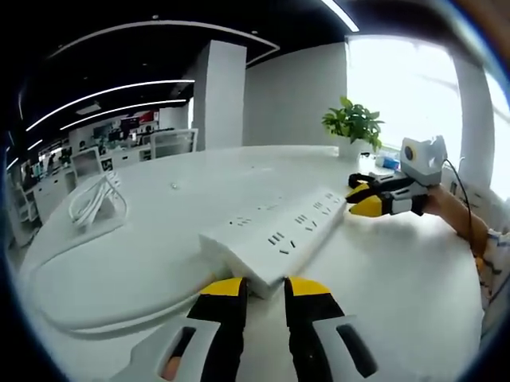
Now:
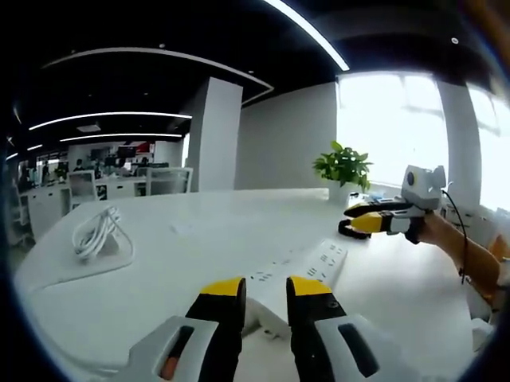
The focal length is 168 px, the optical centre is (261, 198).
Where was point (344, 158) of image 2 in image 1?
[355, 115]
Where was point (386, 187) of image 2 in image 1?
[395, 150]
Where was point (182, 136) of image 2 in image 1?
[186, 100]
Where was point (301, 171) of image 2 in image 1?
[311, 129]
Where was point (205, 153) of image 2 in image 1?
[210, 114]
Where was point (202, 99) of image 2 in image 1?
[204, 62]
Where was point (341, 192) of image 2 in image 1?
[351, 150]
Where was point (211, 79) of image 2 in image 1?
[212, 41]
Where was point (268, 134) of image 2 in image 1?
[275, 92]
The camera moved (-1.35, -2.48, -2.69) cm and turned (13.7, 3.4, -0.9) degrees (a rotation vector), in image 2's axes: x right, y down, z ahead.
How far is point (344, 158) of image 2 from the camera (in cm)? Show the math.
Match in image 1: (355, 115)
Lens distortion: too large to triangulate
Estimated depth ≈ 85.9 cm
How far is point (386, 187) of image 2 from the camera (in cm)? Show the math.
Match in image 1: (395, 150)
Lens distortion: too large to triangulate
Estimated depth ≈ 164.9 cm
